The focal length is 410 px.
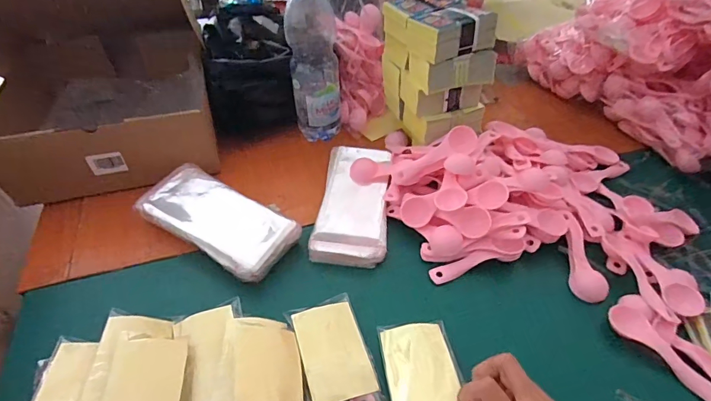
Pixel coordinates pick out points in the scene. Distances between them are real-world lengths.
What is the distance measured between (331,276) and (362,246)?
50 millimetres

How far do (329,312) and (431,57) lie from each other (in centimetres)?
31.4

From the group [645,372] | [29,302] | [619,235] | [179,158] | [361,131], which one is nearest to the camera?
[645,372]

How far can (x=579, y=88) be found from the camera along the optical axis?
2.253ft

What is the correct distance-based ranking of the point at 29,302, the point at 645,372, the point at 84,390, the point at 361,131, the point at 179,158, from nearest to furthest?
the point at 84,390, the point at 645,372, the point at 29,302, the point at 179,158, the point at 361,131

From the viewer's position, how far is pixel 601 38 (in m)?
0.60

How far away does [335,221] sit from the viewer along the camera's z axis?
501 mm

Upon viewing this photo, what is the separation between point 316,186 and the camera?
22.32 inches

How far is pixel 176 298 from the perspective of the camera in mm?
448

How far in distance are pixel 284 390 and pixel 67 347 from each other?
0.659 feet

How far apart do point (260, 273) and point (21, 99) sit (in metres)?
0.45

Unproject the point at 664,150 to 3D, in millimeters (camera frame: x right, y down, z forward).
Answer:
(450, -73, 597)

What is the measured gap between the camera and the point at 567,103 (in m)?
0.71

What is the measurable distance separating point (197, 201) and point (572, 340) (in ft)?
1.43

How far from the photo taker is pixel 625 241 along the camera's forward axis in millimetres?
476

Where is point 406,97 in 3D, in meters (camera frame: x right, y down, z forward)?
(0.071, -0.143, 0.572)

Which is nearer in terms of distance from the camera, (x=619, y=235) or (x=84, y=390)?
(x=84, y=390)

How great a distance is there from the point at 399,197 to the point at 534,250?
0.17 meters

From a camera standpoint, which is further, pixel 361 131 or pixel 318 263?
pixel 361 131

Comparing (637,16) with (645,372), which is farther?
(637,16)

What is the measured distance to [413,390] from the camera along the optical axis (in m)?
0.35

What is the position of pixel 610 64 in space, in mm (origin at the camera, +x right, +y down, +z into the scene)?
(395, -210, 634)

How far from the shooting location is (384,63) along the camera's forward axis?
1.985 feet
